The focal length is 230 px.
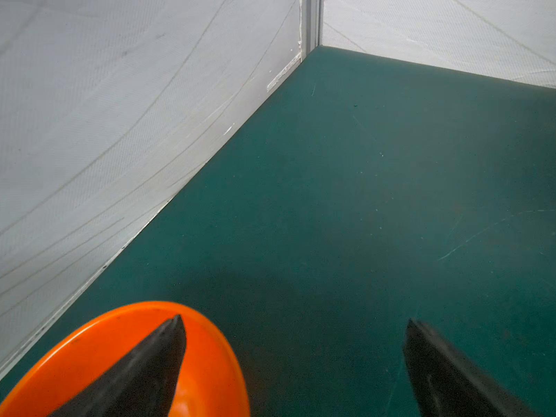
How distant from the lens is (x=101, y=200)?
23.4cm

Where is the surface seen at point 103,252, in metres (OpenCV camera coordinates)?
(-0.173, 0.041, 0.250)

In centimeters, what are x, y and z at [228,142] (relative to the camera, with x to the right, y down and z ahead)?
(-5.8, -7.5, 28.8)

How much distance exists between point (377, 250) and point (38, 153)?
271mm

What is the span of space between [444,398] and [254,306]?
0.129 metres

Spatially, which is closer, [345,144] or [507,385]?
[507,385]

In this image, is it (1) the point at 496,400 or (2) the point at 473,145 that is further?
(2) the point at 473,145

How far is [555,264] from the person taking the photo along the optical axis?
0.164 m

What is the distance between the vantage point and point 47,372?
11.9cm

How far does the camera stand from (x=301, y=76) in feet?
1.201

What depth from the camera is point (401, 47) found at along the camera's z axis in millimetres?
377

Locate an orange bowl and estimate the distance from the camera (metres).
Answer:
(92,343), 0.129 metres

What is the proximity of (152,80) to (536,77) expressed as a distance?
1.648 feet

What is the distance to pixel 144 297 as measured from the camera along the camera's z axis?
190mm

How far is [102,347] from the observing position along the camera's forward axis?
0.435 feet

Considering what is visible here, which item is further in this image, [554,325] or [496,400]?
[554,325]

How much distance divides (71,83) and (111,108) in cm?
3.0

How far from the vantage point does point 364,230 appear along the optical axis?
0.662ft
